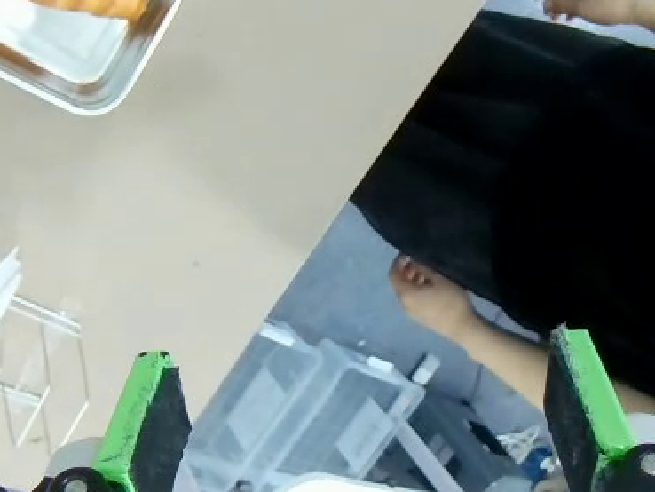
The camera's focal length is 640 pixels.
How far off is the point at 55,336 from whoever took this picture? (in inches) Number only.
20.9
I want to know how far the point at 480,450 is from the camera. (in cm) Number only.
204.9
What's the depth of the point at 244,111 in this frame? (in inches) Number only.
20.6
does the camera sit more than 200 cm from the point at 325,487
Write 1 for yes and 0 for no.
0
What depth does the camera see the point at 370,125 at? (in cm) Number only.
58.2
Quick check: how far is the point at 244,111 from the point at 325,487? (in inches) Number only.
19.8
